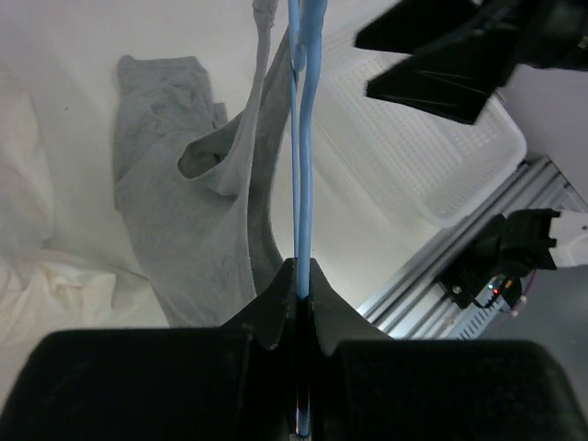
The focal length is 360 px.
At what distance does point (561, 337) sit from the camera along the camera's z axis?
0.635m

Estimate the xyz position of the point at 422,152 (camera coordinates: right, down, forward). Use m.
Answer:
(0.224, -0.126, 0.650)

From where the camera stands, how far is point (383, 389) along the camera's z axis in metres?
0.030

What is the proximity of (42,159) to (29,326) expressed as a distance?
0.683ft

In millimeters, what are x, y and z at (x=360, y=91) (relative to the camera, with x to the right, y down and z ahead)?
(111, -233, 644)

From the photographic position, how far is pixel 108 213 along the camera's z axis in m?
0.466

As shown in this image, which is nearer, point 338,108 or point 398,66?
point 398,66

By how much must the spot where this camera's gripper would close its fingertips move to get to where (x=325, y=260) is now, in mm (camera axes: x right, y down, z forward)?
(40, 40, 392)

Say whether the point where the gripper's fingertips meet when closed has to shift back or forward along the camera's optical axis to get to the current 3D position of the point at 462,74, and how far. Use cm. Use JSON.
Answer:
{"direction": "forward", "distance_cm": 8.6}

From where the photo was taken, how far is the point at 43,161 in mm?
455

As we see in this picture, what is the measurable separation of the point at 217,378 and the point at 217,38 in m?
0.650

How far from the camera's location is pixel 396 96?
25.2 centimetres

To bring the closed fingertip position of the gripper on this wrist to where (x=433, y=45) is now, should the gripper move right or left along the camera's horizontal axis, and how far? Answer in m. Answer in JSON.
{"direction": "right", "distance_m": 0.087}

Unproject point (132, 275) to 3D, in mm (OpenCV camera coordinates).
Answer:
(-211, 69, 453)

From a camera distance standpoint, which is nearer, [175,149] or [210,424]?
[210,424]

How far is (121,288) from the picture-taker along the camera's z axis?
42.7cm

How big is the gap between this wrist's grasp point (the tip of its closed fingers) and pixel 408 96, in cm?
16.6

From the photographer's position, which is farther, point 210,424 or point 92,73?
point 92,73

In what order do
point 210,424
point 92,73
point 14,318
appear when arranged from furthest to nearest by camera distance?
point 92,73 → point 14,318 → point 210,424

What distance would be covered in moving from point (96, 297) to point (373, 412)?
1.496ft

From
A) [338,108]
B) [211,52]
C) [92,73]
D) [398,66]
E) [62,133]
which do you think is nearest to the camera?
[398,66]

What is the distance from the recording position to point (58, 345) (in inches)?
1.32

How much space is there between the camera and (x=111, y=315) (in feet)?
1.359

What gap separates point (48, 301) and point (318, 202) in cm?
36.9

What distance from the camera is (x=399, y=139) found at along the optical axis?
0.642m

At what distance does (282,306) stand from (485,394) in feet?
0.219

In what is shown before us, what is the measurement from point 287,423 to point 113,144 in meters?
0.512
